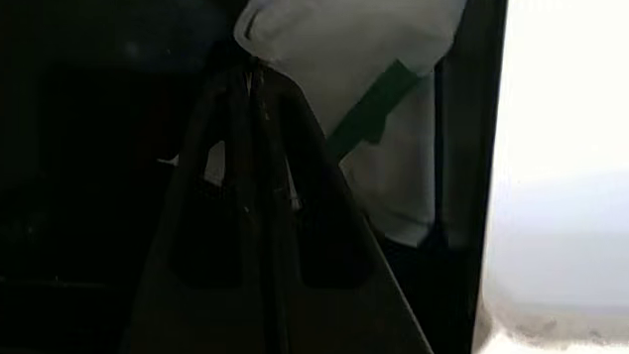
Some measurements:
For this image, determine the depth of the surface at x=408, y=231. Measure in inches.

6.1 in

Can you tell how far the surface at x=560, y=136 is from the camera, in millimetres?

170 mm

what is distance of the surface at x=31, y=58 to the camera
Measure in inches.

5.8 in

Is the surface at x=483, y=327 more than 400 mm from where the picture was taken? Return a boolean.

False

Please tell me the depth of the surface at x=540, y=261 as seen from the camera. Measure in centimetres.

18.1 cm

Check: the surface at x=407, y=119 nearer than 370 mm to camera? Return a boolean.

True

